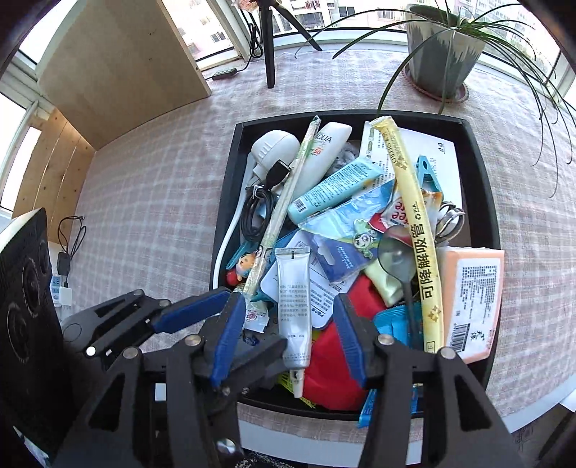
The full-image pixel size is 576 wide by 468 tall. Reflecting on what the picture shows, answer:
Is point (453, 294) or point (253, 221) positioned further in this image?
point (253, 221)

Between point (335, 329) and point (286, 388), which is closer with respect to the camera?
point (335, 329)

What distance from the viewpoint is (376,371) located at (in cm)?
6.5

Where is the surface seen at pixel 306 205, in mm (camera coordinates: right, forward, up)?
(16, 207, 30)

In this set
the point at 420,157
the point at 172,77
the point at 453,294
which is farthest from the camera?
the point at 172,77

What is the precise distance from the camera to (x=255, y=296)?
0.196m

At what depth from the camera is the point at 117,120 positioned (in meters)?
0.424

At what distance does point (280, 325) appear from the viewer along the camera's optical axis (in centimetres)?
16.3

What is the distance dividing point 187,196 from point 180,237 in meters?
0.069

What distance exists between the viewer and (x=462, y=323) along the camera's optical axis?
14.0 centimetres

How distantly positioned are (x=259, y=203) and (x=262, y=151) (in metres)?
0.064

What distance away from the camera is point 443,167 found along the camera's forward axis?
0.654 ft

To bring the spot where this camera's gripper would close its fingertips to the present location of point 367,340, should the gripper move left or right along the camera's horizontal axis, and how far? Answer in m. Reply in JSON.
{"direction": "right", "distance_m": 0.030}

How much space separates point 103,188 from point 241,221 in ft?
1.668

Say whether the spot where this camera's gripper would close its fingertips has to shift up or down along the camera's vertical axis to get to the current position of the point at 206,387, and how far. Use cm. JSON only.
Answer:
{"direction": "down", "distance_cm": 1.8}

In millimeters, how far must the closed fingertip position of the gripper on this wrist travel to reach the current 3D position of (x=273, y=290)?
55

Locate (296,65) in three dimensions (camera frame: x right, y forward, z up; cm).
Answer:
(1.4, 35.2, 35.1)

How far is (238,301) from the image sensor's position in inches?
4.19

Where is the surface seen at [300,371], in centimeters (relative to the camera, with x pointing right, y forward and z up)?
(0.9, 15.6, -10.7)

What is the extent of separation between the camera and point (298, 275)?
0.175 m

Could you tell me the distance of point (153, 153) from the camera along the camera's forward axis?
398 mm

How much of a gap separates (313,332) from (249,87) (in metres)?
0.438

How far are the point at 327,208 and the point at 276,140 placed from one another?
11.2 cm

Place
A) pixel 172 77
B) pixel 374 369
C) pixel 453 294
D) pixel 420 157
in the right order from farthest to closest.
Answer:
1. pixel 172 77
2. pixel 420 157
3. pixel 453 294
4. pixel 374 369

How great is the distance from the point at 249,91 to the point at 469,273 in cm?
45.0

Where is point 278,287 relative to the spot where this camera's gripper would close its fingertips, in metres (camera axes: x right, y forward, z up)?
(-0.010, 0.050, -0.004)

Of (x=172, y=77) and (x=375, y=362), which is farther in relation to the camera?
(x=172, y=77)
